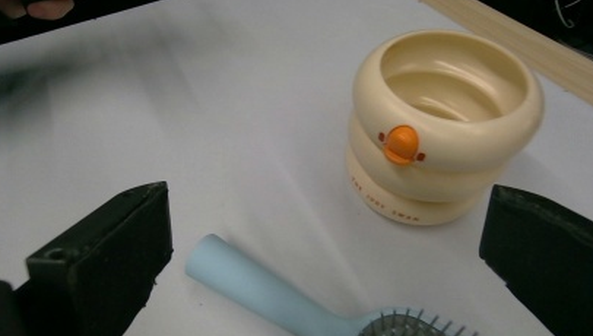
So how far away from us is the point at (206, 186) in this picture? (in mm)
258
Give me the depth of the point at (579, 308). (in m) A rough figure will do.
0.06
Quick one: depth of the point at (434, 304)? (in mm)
200
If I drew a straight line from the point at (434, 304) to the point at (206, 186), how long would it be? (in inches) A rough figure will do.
7
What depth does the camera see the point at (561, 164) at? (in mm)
256
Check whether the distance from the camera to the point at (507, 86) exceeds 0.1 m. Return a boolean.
True
